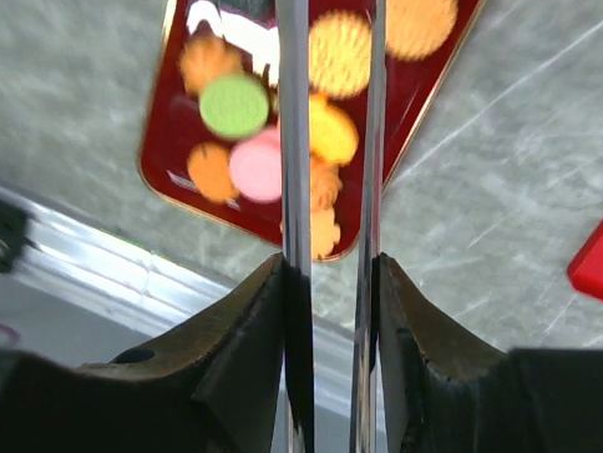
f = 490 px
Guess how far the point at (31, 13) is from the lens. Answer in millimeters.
336mm
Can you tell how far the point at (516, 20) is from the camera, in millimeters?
277mm
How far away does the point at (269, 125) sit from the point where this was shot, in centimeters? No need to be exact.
33cm
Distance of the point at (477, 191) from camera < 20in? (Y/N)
Y
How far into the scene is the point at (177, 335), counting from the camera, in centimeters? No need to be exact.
9cm
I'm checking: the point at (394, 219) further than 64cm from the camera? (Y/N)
N
